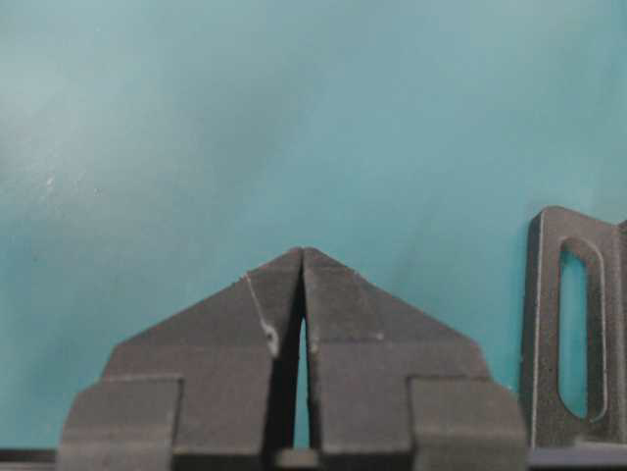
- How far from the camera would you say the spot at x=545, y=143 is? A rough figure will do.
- 27 centimeters
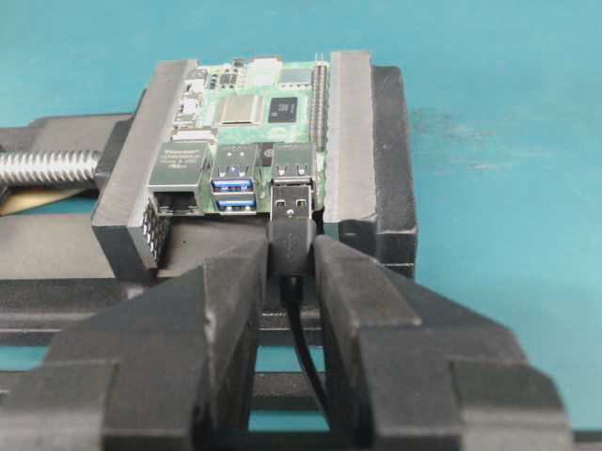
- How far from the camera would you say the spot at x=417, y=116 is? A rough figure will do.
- 31 centimeters
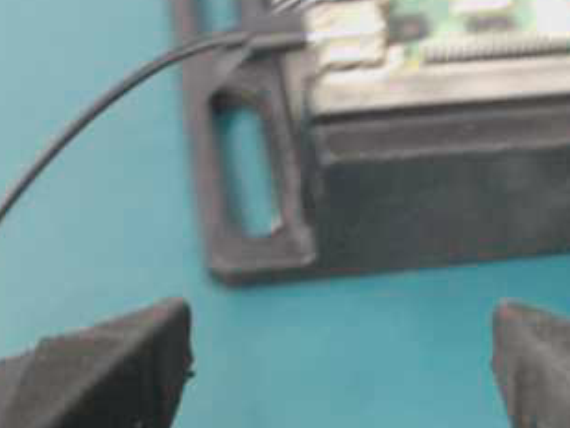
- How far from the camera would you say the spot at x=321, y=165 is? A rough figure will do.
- 33 centimeters
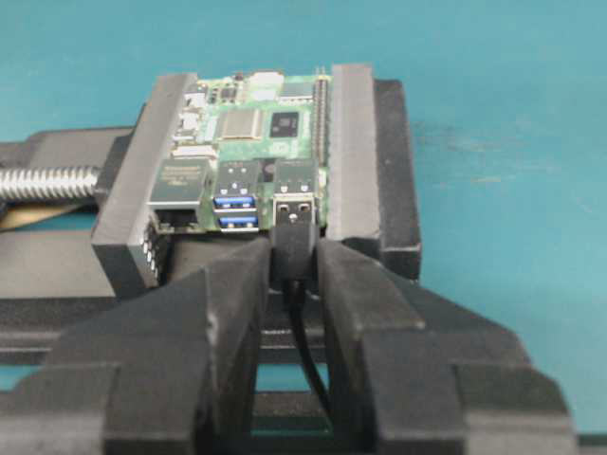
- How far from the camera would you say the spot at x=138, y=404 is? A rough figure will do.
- 7 centimeters
